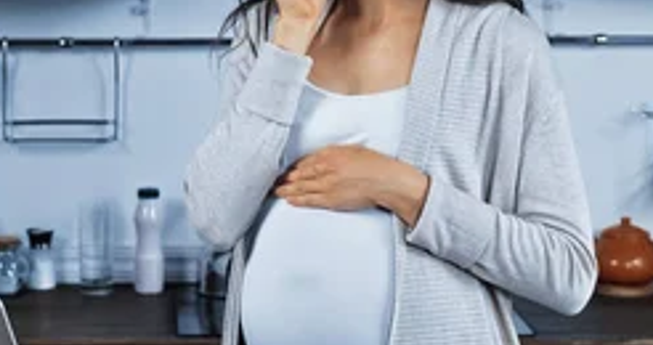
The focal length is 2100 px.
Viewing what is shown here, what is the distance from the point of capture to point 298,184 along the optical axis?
2607mm

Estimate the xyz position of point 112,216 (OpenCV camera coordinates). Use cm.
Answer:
(-45, 9, 438)

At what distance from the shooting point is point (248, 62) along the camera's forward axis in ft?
8.88

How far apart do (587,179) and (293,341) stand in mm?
1892

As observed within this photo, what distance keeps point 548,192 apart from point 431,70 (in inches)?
8.6

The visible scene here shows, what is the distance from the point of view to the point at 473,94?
264 cm

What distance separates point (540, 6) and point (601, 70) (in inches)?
7.4

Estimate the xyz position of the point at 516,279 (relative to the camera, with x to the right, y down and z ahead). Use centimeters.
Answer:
(23, 13, 256)

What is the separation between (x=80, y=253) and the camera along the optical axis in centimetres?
437

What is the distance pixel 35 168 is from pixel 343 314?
6.10 feet

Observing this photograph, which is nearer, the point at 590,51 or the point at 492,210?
the point at 492,210

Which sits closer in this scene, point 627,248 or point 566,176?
point 566,176

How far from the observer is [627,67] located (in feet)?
14.5

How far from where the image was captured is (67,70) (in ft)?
14.2

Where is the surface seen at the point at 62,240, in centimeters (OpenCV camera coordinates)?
(-55, 14, 437)

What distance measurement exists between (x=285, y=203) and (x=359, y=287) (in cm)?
14

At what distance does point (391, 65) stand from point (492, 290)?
32cm

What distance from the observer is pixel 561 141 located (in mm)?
2611

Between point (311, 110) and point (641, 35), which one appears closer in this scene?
point (311, 110)

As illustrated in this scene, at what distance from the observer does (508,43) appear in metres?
2.66

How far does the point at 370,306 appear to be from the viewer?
8.60 ft
